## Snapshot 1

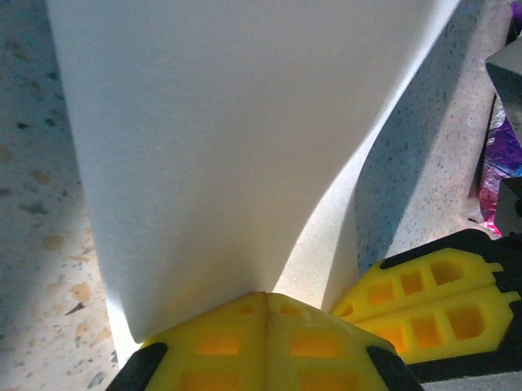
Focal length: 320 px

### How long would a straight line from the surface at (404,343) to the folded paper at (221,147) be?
0.081m or so.

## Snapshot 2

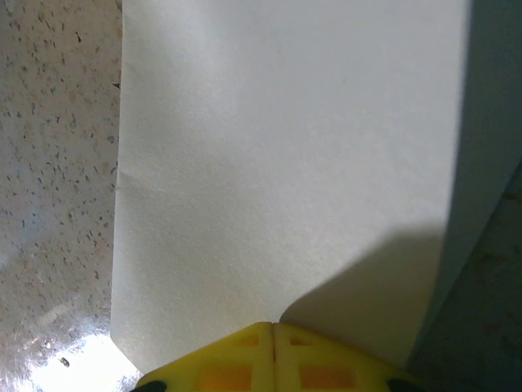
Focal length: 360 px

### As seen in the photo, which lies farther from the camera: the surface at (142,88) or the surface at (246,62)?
My answer is the surface at (142,88).

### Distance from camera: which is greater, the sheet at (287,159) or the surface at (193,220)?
The surface at (193,220), it's more distant.

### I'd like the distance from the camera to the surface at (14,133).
Roughly 0.153m.

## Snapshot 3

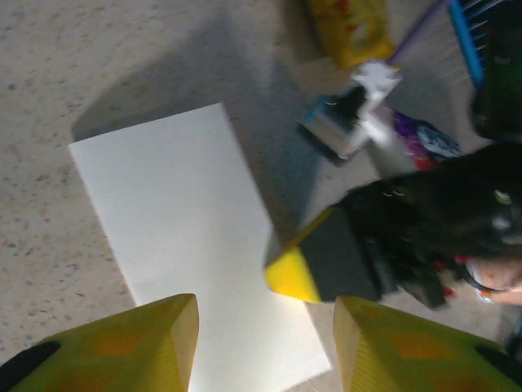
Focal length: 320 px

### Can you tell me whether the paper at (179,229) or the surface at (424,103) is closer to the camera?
The closer one is the paper at (179,229).

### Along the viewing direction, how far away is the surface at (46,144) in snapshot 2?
Approximately 0.139m.

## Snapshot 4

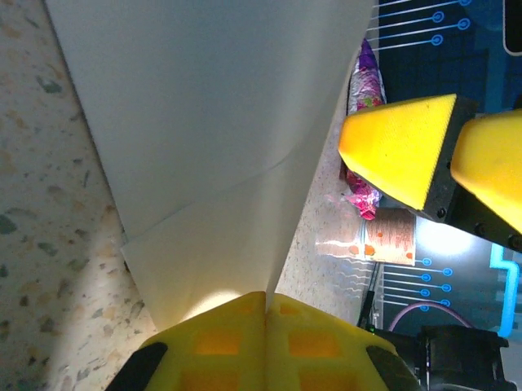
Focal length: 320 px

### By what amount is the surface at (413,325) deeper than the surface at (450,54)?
Depth difference is 0.126m.

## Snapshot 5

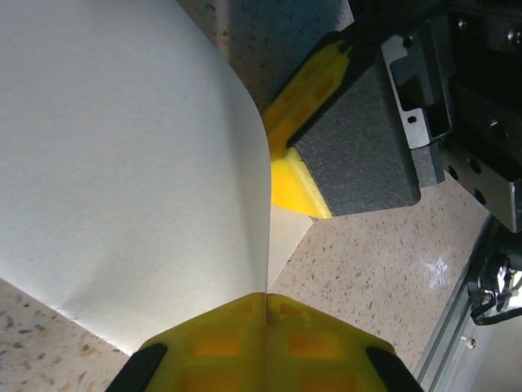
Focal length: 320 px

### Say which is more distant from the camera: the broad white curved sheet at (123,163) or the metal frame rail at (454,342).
the metal frame rail

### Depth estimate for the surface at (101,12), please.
I'd estimate 0.099m.

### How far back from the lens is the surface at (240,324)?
Somewhere near 0.072m.

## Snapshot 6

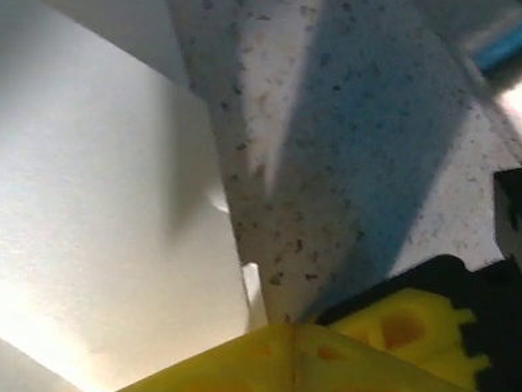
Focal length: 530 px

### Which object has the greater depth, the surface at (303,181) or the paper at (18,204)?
The surface at (303,181) is farther.

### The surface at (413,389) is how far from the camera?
About 0.069m from the camera.

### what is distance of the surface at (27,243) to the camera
0.087m, roughly.

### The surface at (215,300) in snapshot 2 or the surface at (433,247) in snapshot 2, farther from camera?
the surface at (215,300) in snapshot 2

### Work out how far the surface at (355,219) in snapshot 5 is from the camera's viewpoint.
Roughly 0.196m from the viewpoint.

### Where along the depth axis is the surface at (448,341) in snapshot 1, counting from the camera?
The surface at (448,341) in snapshot 1 sits about 0.089m away.

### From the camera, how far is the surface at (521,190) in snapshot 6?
The depth is 0.125m.

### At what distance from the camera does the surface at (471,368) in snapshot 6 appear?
Roughly 0.096m from the viewpoint.

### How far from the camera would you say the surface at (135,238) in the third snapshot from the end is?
0.078m, roughly.

